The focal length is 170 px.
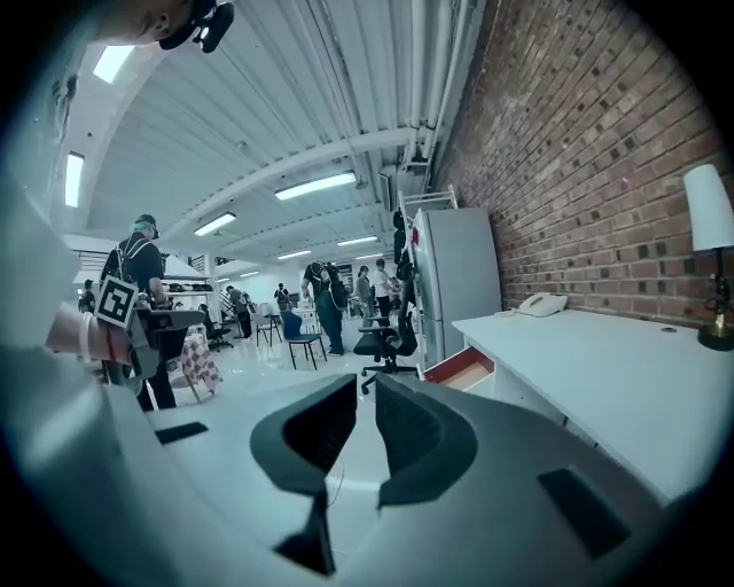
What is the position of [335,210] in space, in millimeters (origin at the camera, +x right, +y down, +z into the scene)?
(-689, -1802, 3618)

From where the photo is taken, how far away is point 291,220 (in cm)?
372.0

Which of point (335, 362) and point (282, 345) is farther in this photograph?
point (282, 345)

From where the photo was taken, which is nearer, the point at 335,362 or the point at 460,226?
the point at 460,226

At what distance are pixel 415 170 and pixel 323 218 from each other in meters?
2.338

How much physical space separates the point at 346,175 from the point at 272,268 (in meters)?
3.363

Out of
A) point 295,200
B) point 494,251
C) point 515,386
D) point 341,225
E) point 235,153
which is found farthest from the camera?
point 341,225

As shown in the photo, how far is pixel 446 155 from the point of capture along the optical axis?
162.4cm

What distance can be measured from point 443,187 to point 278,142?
217.4 centimetres

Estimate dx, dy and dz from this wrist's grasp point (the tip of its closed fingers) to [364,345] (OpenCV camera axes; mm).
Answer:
(-14, 428, 1386)

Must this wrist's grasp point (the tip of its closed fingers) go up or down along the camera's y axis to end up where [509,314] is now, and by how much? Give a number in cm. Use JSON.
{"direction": "down", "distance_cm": 6.5}

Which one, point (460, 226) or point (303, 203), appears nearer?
point (460, 226)

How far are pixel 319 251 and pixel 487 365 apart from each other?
4.290m

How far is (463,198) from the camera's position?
1539 mm

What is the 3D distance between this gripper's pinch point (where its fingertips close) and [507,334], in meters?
0.678

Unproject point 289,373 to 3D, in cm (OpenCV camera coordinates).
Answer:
(-100.6, 107.2, 204.0)

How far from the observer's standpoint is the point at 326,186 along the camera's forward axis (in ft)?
7.034

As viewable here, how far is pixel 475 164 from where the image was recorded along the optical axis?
1.150 meters

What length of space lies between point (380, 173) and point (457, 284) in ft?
6.773

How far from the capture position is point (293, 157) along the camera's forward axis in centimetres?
183.4

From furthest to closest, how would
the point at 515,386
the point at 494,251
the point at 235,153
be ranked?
1. the point at 235,153
2. the point at 494,251
3. the point at 515,386

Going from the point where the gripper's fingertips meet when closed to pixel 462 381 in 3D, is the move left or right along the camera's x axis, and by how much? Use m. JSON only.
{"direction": "right", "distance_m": 0.464}

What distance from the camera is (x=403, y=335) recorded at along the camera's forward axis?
4.722ft

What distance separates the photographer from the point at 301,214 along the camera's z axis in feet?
11.654

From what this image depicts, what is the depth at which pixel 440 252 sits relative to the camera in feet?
3.825

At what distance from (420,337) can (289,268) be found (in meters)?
3.757

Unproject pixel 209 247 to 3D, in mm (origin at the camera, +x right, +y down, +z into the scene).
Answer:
(-4365, -1232, 3766)
